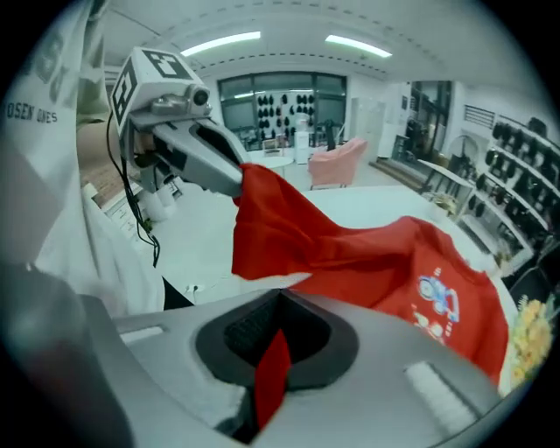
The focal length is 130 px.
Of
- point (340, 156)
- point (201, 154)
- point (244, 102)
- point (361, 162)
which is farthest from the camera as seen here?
point (361, 162)

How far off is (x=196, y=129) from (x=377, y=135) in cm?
462.3

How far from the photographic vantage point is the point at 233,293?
96.7 cm

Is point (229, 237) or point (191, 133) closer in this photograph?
point (191, 133)

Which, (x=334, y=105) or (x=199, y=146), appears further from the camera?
(x=334, y=105)

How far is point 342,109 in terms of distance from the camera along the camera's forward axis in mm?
2932

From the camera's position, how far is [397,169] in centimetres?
266.2

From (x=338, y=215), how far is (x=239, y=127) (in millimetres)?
4207

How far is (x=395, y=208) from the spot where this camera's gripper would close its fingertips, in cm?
39.9

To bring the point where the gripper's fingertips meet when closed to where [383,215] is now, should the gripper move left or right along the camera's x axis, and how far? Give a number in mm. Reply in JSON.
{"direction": "right", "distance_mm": 269}

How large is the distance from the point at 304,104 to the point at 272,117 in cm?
96.4

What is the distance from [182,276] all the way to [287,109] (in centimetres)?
433.4

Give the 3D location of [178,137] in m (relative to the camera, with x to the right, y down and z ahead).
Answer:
(-0.084, -0.073, 0.083)

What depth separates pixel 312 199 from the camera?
0.36m

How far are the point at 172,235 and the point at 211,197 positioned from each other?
3.343ft

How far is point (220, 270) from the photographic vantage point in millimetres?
1128

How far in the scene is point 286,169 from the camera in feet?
10.67

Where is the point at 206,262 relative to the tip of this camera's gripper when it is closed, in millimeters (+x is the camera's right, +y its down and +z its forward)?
(-721, 337, 1095)

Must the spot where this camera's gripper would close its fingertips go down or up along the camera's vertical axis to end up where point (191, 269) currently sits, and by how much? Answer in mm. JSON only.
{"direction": "down", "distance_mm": 401}

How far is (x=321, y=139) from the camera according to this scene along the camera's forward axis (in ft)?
11.44

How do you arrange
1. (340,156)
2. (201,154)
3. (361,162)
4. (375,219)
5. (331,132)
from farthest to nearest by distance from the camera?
(361,162)
(331,132)
(340,156)
(375,219)
(201,154)

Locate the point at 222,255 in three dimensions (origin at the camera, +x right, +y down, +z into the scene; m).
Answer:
(-0.575, 0.322, 1.257)

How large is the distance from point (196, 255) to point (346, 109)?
4940mm

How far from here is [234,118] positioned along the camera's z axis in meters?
3.03

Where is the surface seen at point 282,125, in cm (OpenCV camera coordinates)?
(7.7, -283.0, 327.2)

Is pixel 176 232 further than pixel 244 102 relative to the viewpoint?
No

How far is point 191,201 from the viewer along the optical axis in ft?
7.42
